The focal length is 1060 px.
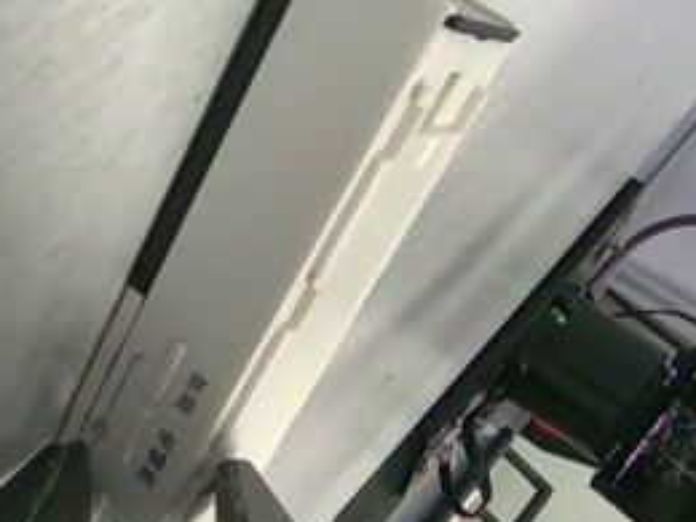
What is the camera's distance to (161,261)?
0.459ft

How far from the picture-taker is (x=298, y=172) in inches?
5.05

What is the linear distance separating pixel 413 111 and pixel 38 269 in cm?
4.8

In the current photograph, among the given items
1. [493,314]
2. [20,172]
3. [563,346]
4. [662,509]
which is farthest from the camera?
[563,346]

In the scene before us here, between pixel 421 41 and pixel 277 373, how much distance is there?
47 mm

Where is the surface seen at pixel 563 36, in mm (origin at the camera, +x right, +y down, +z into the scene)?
(50, -53, 268)

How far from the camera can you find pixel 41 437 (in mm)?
146

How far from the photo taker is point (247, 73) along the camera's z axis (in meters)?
0.13

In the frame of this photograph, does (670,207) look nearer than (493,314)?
No

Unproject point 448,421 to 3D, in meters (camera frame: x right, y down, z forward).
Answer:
(0.043, 0.072, 0.475)

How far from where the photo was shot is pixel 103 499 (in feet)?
0.48

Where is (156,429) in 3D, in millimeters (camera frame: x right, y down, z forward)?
(-26, 23, 142)

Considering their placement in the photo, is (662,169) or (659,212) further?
(659,212)

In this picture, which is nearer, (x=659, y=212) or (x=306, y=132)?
(x=306, y=132)

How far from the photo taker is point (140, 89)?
0.381 feet

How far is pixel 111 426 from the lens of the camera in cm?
14.6

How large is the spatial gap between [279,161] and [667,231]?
74.2 cm

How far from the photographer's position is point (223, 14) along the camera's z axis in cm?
12.3

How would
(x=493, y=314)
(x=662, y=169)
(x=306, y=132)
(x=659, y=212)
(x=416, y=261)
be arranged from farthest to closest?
(x=659, y=212), (x=662, y=169), (x=493, y=314), (x=416, y=261), (x=306, y=132)

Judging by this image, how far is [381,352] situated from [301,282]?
175 millimetres

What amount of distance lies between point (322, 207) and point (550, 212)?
29.4 centimetres

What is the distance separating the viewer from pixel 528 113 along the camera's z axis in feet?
0.93

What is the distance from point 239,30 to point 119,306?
0.04 meters
